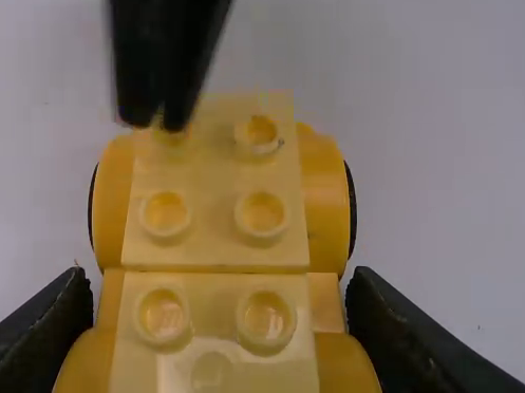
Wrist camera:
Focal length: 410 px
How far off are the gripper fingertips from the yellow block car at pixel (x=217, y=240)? ~3.4 cm
